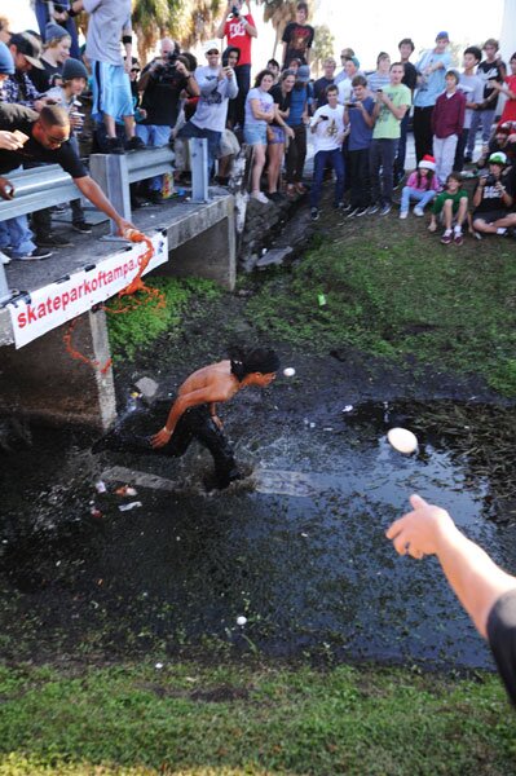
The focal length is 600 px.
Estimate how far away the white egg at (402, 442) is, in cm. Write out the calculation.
Edges: (387, 440), (417, 440)
Physical size ≈ 17.3 cm
Apparent size = 417 − 387 = 30 px
Depth = focal length × physical size ÷ apparent size = 600 × 17.3 ÷ 30 = 346.0 cm
